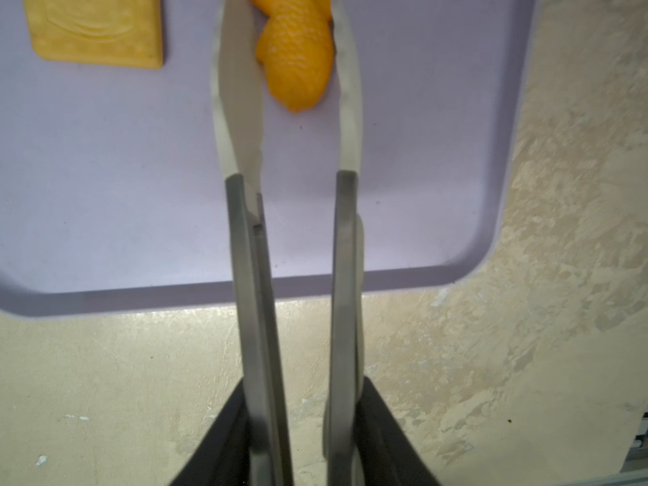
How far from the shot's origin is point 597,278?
0.720 ft

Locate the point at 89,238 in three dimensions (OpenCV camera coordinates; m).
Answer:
(-0.140, -0.002, 0.154)

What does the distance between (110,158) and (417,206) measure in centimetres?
18.1

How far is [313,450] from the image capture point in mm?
231

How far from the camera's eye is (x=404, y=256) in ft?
0.61

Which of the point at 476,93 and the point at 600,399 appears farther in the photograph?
the point at 600,399

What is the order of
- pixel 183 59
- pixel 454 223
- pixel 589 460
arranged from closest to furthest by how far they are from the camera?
pixel 183 59
pixel 454 223
pixel 589 460

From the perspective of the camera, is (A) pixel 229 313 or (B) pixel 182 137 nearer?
(B) pixel 182 137

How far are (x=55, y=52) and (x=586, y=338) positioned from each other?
39.0cm

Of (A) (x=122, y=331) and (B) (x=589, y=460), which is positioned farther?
(B) (x=589, y=460)

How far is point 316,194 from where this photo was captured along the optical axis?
166mm

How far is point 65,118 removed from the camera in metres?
0.14

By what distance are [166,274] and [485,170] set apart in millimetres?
209

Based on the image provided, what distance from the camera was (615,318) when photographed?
9.22 inches

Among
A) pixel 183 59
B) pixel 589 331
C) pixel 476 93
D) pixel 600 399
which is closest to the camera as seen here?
pixel 183 59

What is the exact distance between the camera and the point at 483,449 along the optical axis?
260mm

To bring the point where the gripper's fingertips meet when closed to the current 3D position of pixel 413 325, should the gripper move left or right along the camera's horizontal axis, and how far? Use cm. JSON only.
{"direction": "right", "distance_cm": 7.1}

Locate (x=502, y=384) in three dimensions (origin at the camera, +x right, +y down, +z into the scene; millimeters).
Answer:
(147, 110, 239)

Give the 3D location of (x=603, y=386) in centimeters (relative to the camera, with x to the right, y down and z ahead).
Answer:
(24.3, 11.7, 25.6)

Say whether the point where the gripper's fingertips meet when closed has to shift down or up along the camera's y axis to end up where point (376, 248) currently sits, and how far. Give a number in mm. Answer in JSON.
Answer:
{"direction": "up", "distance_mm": 46}

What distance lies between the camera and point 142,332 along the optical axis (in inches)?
6.98

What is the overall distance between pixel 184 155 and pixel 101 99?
47 mm

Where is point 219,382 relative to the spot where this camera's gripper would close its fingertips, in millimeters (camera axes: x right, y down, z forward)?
(-71, 46, 102)

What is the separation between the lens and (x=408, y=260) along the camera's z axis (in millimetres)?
188

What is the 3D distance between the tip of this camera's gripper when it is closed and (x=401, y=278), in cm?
11.4

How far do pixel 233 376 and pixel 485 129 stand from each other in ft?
0.74

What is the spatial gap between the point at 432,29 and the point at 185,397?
27.1 centimetres
